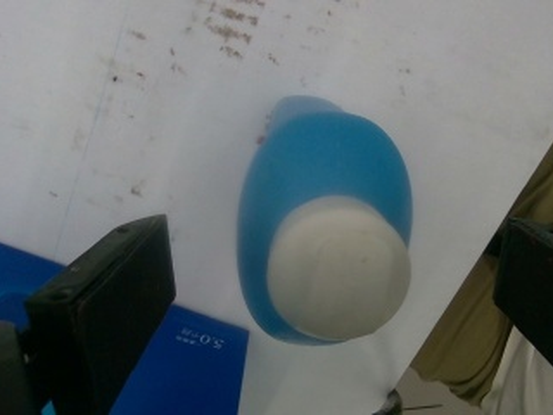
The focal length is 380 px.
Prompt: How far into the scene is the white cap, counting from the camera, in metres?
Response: It's about 0.075 m away.

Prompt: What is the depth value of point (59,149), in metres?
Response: 0.262 m or so.

